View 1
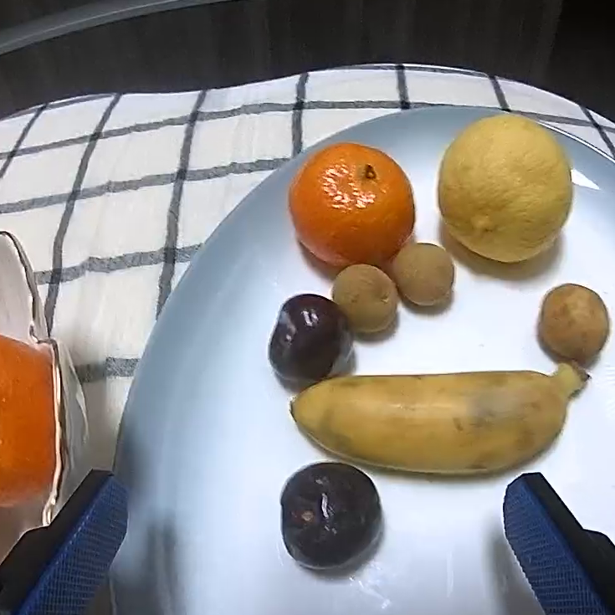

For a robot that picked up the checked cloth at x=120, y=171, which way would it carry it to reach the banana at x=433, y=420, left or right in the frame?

right

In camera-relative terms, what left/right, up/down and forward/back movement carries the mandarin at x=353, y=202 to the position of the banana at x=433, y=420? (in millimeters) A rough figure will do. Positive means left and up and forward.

-20, -69, -32

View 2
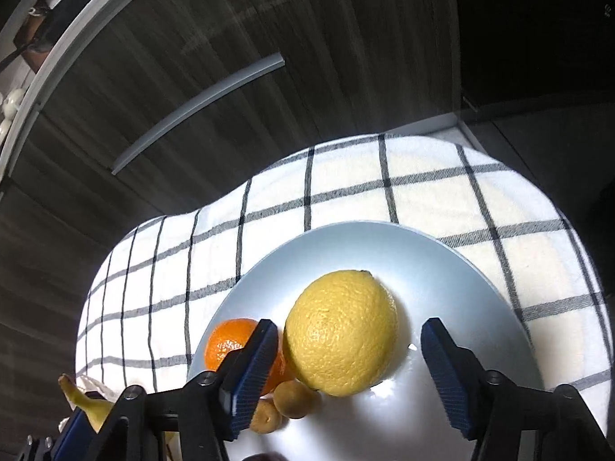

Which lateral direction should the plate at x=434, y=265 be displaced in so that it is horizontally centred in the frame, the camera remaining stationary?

left

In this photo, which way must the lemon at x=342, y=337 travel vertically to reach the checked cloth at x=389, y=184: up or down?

up

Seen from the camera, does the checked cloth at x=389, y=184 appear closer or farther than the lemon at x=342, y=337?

farther

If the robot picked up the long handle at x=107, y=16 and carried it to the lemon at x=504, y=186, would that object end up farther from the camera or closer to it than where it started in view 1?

closer

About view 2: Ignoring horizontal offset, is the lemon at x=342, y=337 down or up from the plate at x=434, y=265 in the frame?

down

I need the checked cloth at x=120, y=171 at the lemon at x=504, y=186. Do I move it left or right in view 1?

right

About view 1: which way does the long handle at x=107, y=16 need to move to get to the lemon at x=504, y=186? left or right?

right

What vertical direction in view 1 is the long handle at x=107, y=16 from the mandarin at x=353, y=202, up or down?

up

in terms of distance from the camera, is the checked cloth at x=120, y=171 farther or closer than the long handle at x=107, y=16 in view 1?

closer

